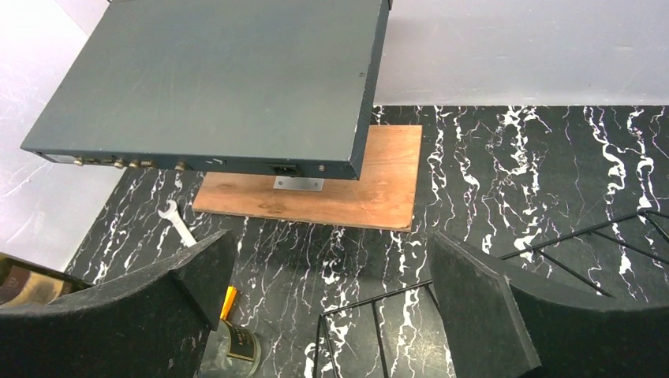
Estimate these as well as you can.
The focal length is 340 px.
With respect to the gripper tips, the lateral displacement of the grey box located at (219, 86) is 12 centimetres left.
The scene depth at the grey box located at (219, 86) is 39 centimetres.
